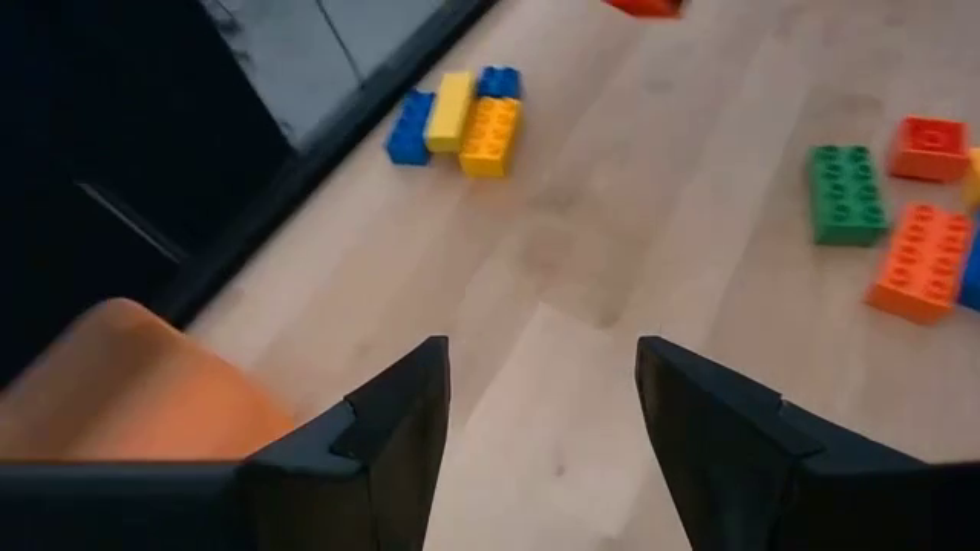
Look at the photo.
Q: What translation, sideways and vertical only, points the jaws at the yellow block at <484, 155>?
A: Correction is 1.8 centimeters to the left and 1.8 centimeters up.
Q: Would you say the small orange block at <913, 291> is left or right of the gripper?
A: Easy: right.
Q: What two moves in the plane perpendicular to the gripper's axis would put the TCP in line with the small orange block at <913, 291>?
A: The sideways and vertical offset from the gripper's axis to the small orange block at <913, 291> is 20.3 centimeters to the right and 3.5 centimeters down.
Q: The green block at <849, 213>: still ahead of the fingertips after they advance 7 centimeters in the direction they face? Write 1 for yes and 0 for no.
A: 1
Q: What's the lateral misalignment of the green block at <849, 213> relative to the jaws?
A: 19.0 centimeters to the right to line up with the green block at <849, 213>.
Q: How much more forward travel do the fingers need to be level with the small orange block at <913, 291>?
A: Estimated 13.8 centimeters.
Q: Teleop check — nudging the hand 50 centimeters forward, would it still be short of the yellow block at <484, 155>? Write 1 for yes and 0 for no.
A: 0
